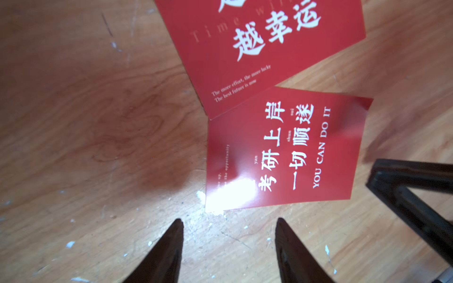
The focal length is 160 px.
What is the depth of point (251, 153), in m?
0.13
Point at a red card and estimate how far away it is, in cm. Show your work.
Pixel: (283, 143)
Endpoints: (287, 203), (291, 89)
Apparent span = sqrt((291 - 287)^2 + (203 - 89)^2) = 114 px
Actual span: about 9.3 cm
Depth = focal length * actual span / apparent span = 160 * 9.3 / 114 = 13.1 cm
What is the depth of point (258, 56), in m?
0.11
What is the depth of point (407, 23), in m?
0.14
